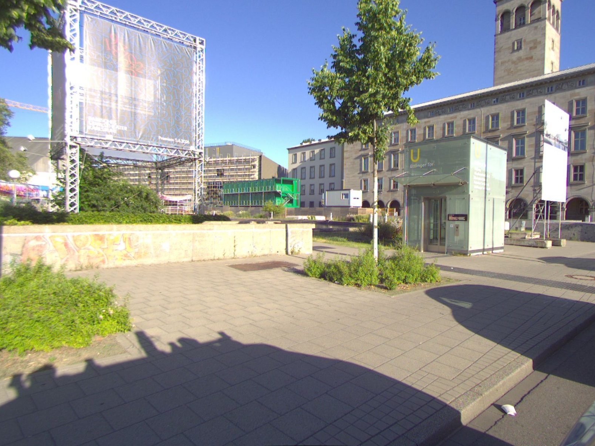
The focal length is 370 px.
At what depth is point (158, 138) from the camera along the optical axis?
15454 millimetres

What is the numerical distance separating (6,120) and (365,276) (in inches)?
3147

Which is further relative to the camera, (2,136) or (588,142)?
(2,136)

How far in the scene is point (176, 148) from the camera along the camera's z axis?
52.9ft

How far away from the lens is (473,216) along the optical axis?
13261 mm

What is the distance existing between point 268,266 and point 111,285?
3.52 meters

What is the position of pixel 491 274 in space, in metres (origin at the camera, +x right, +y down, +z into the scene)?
(4.66, 1.19, 8.69)

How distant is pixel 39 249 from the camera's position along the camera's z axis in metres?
7.52

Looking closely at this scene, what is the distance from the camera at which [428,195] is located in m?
14.7

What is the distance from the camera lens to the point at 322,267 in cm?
792

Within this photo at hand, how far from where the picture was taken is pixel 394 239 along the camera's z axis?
60.1ft

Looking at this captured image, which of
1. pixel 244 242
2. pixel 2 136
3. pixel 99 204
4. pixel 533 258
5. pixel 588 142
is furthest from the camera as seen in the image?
pixel 2 136

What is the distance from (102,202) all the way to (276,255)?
8.04 metres

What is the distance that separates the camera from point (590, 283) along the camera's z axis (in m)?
7.78

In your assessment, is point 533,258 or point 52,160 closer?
point 533,258

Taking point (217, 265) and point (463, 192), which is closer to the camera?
point (217, 265)

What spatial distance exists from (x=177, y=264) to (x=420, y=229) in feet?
32.5

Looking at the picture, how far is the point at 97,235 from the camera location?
322 inches

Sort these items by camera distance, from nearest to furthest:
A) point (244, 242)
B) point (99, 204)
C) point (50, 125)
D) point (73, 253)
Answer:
point (73, 253) → point (244, 242) → point (99, 204) → point (50, 125)

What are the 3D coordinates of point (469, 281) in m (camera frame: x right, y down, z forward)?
(3.72, 1.22, 7.85)

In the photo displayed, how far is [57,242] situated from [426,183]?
1209 centimetres

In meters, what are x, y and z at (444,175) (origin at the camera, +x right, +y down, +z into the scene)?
(5.33, -1.64, 13.11)

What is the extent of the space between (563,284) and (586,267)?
3.41m
